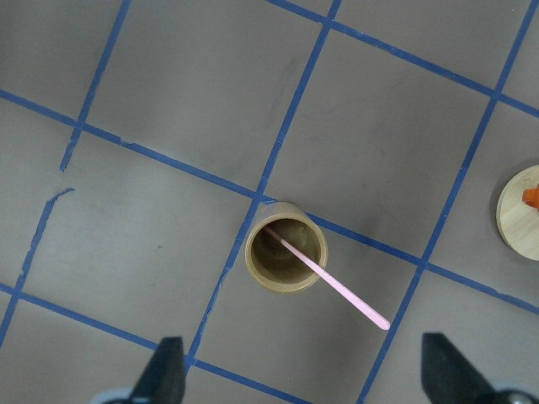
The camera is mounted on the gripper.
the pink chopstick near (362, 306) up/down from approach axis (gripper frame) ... 1.8 inches down
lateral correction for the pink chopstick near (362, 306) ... right
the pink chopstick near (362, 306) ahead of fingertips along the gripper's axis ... 6.5 inches
